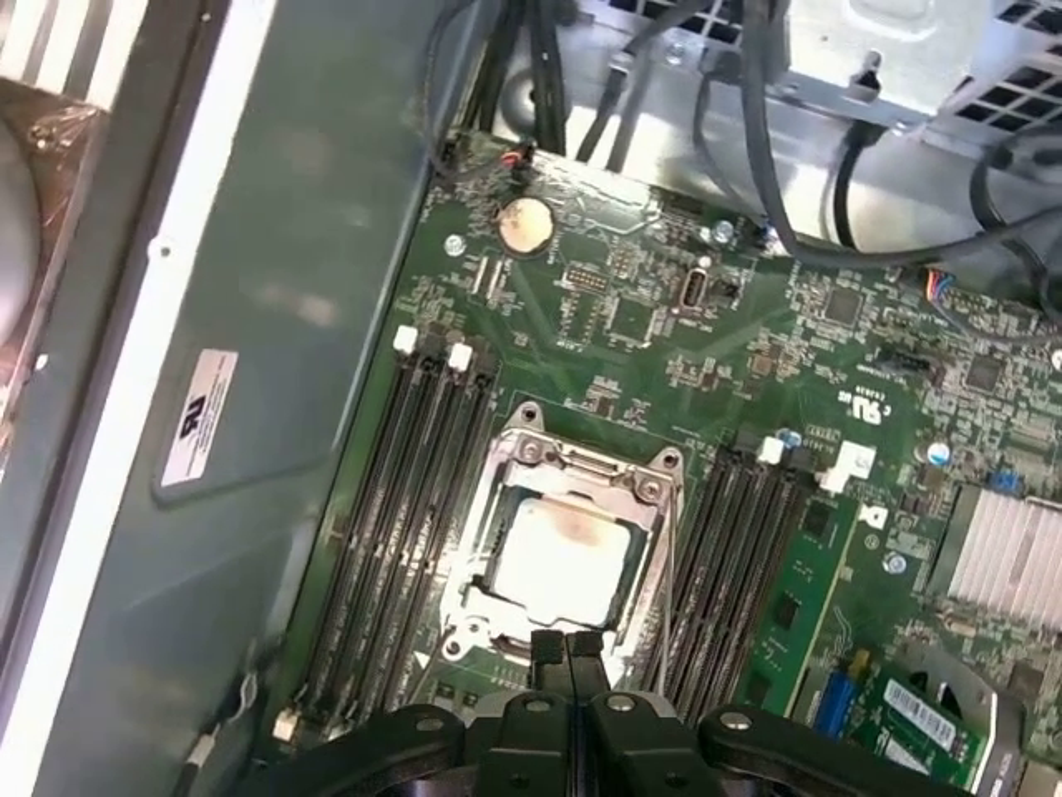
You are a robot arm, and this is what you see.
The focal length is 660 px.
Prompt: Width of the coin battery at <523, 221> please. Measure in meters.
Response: about 0.020 m

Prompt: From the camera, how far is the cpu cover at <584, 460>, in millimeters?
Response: about 243 mm

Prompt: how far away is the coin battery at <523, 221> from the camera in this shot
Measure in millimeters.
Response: about 242 mm

